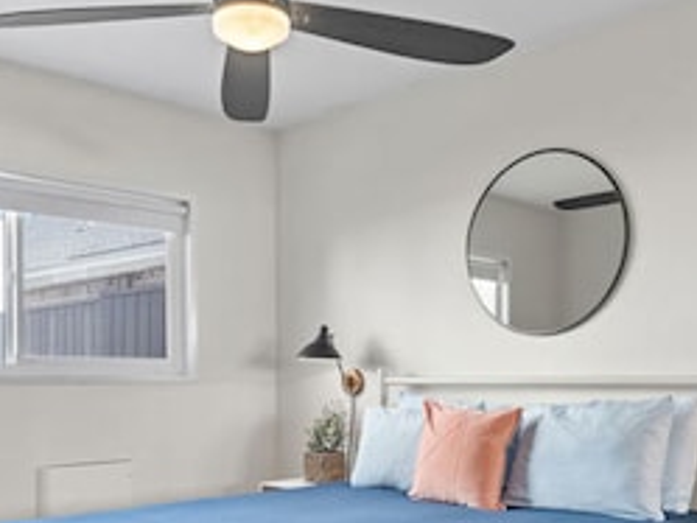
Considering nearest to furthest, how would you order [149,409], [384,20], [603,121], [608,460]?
[384,20] → [608,460] → [603,121] → [149,409]

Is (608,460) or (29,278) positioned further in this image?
(29,278)

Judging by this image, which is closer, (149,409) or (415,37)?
(415,37)

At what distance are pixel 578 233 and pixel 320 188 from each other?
1.62m

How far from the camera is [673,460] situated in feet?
9.87

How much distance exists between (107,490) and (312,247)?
1690 mm

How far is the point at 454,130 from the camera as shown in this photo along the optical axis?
4187mm

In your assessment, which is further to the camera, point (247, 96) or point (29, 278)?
point (29, 278)

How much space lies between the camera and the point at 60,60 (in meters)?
3.97

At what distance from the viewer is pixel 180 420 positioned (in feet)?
14.6

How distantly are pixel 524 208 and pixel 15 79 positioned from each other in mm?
2319

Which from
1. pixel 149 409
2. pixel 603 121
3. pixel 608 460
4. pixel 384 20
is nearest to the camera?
pixel 384 20

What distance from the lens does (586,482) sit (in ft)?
9.68

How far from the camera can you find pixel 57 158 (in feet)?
13.5

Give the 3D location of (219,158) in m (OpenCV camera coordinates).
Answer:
(-0.69, -0.53, 4.82)

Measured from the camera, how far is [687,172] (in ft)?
11.1

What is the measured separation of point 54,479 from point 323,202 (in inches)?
78.7

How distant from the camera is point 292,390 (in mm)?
4842

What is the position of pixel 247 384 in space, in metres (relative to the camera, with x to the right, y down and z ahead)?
(-0.56, 0.70, 4.80)

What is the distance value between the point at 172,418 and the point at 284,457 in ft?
2.43

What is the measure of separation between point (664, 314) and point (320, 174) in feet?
6.93

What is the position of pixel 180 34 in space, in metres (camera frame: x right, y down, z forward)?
(-0.68, -0.90, 3.70)

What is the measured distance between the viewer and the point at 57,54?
12.8 ft
